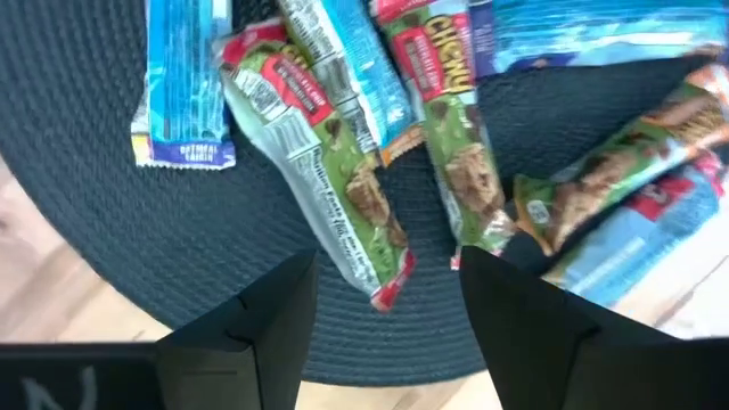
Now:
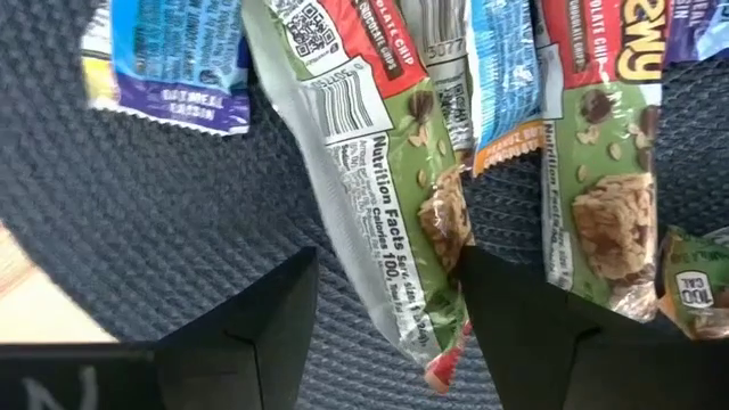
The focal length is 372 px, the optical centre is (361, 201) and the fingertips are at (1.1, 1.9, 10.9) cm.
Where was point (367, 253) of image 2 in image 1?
[325, 222]
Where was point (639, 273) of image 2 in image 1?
[491, 204]
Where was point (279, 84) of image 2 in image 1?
[253, 128]
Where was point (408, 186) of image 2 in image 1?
[335, 175]
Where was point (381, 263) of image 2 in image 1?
[334, 227]
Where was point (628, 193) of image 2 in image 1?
[470, 156]
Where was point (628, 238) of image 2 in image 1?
[478, 184]
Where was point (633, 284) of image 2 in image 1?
[491, 212]
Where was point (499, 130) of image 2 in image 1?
[392, 134]
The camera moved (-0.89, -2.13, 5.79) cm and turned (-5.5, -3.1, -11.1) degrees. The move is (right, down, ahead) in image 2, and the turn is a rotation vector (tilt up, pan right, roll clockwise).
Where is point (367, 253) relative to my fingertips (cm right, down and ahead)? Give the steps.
Match in image 1: (325, 222)
Lens distortion: small
With the camera's turn undone = (325, 222) rotated by (5.5, 3.1, 11.1) degrees = (345, 181)
Disparity in y = 181 − 253 = -72 px
Pixels from centre = 181 − 201 = -20 px
Depth = (focal length × move down − pixels from centre × move ahead) ÷ disparity = (372 × (-2.13) − (-20) × 5.79) ÷ (-72) = (-792.36 − (-115.8)) ÷ (-72) = -676.56 ÷ (-72) = 9.4 cm
Right of the camera = (x − centre x) × depth ÷ focal length = (367 − 361) × 9.4 ÷ 372 = 0.2 cm
Down from the camera = (y − centre y) × depth ÷ focal length = (253 − 201) × 9.4 ÷ 372 = 1.3 cm
Offset = (right, down, depth) − fingertips = (0.2, 1.3, 9.4) − (1.1, 1.9, 10.9) = (-0.9, -0.6, -1.5) cm
Between the fingers? maybe
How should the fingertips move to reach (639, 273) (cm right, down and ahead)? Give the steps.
Match in image 1: (491, 204)
Lens distortion: small
With the camera's turn undone = (491, 204) rotated by (5.5, 3.1, 11.1) degrees = (514, 196)
Disparity in x = 514 − 639 = -125 px
Pixels from centre = 514 − 361 = 153 px
Depth = (focal length × move right − pixels from centre × move ahead) ÷ disparity = (372 × (-0.89) − 153 × 5.79) ÷ (-125) = (-331.08 − 885.87) ÷ (-125) = -1216.95 ÷ (-125) = 9.7 cm
Right of the camera = (x − centre x) × depth ÷ focal length = (639 − 361) × 9.7 ÷ 372 = 7.2 cm
Down from the camera = (y − centre y) × depth ÷ focal length = (273 − 201) × 9.7 ÷ 372 = 1.9 cm
Offset = (right, down, depth) − fingertips = (7.2, 1.9, 9.7) − (1.1, 1.9, 10.9) = (6.1, 0.0, -1.2) cm
Between the fingers? no
